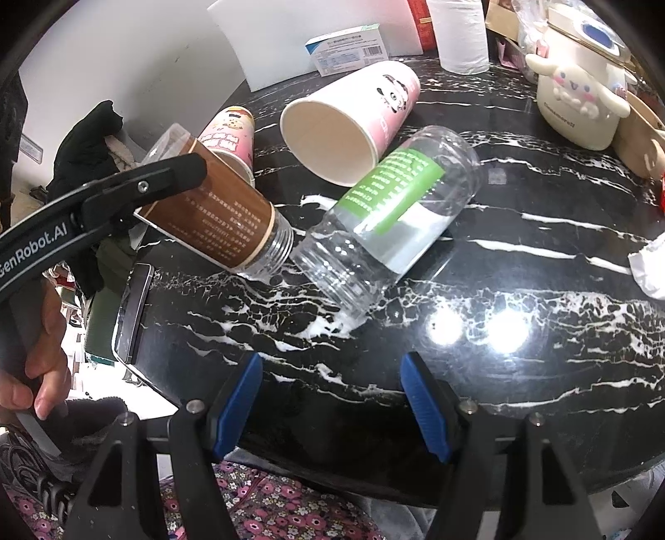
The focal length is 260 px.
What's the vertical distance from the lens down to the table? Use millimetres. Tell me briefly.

The lens's height over the table is 163 millimetres.

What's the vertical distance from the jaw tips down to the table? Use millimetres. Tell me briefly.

The fingertips are 38 millimetres off the table.

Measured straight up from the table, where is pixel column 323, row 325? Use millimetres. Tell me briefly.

Pixel column 323, row 325 is 0 millimetres above the table.

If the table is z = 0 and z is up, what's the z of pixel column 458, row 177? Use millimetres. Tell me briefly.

Measured up from the table, pixel column 458, row 177 is at 48 millimetres.

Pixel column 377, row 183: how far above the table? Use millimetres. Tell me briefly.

Pixel column 377, row 183 is 60 millimetres above the table.

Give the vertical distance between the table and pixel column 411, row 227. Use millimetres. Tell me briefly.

Pixel column 411, row 227 is 47 millimetres above the table.

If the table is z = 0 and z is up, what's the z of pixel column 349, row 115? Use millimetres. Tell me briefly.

Relative to the table, the height of pixel column 349, row 115 is 75 millimetres.

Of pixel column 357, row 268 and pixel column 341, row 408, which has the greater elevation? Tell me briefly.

The one that's higher is pixel column 357, row 268.

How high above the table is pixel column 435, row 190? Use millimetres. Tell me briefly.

Relative to the table, the height of pixel column 435, row 190 is 52 millimetres.

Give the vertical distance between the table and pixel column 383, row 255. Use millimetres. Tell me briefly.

Measured up from the table, pixel column 383, row 255 is at 47 millimetres.

